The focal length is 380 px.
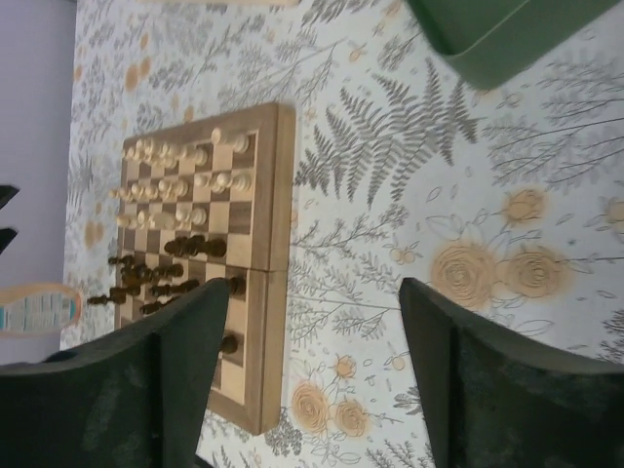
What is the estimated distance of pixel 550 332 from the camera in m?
0.21

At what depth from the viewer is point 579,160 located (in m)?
0.20

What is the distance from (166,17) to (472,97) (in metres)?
0.43

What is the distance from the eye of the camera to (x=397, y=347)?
27.1 centimetres

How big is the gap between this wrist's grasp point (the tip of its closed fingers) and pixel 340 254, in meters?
0.16

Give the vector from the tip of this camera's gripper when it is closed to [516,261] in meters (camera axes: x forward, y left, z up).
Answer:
(0.074, -0.120, 0.005)

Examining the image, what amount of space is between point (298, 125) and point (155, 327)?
271 millimetres

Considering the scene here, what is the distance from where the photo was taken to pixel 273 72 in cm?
35.8

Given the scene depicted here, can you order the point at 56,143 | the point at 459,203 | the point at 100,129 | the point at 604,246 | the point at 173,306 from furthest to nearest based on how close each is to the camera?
the point at 56,143 > the point at 100,129 > the point at 459,203 > the point at 604,246 > the point at 173,306

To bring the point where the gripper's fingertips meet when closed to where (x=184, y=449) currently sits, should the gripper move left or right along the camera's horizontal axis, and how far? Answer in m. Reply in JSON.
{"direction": "left", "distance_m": 0.034}

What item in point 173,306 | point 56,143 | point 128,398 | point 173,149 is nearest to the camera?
point 128,398

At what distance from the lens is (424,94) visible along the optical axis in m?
0.26

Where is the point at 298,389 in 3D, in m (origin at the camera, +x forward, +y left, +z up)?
(0.329, 0.015, -0.131)

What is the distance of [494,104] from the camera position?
23.2 cm

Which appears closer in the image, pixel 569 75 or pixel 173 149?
pixel 569 75

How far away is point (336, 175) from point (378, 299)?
0.341 ft

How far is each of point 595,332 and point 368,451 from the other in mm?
176

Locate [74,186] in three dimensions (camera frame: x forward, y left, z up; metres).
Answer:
(0.682, 0.435, 0.093)

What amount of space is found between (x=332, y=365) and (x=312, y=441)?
0.234 feet

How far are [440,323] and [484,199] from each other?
15.7 cm

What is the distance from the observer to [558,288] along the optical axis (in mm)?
209

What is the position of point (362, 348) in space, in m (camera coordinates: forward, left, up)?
(0.289, -0.035, -0.084)

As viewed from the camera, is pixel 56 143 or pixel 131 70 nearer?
pixel 131 70

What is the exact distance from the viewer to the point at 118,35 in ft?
1.90

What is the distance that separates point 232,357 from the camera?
347 millimetres

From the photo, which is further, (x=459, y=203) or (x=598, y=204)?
(x=459, y=203)

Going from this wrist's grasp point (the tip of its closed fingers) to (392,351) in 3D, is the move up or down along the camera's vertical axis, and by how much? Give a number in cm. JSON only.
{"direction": "down", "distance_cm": 6.2}
